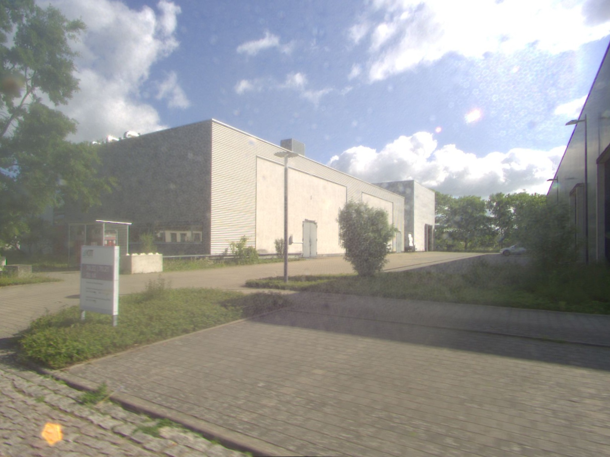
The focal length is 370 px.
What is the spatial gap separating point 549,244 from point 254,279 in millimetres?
9729

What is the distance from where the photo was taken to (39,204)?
12687mm

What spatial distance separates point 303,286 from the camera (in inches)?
438

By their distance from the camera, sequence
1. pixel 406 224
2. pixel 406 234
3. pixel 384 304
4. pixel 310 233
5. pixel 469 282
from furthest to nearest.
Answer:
pixel 406 224 → pixel 406 234 → pixel 310 233 → pixel 469 282 → pixel 384 304

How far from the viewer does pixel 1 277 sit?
40.2ft

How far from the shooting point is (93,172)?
581 inches

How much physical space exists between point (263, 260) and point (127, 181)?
11898 millimetres

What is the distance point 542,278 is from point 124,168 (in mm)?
27110

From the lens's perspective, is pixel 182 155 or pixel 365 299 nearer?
pixel 365 299

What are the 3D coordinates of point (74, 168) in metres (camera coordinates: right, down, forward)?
(-7.93, -1.98, 12.71)

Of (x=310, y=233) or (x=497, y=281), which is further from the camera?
(x=310, y=233)

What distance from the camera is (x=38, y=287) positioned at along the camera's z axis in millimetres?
11320

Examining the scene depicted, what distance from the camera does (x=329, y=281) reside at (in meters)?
12.0

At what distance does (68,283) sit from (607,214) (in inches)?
921

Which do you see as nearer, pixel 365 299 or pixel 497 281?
pixel 365 299

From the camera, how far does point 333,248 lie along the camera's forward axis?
124 ft

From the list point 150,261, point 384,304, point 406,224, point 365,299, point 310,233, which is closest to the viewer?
point 384,304

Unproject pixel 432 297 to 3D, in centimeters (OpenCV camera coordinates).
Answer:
(316, 164, 932)

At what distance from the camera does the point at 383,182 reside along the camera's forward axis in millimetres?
68429

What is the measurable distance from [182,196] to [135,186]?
4.93 meters

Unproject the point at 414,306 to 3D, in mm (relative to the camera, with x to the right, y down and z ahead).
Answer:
(2483, 1706, 8547)

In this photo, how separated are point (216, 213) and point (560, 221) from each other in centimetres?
1802

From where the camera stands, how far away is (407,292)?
32.0ft
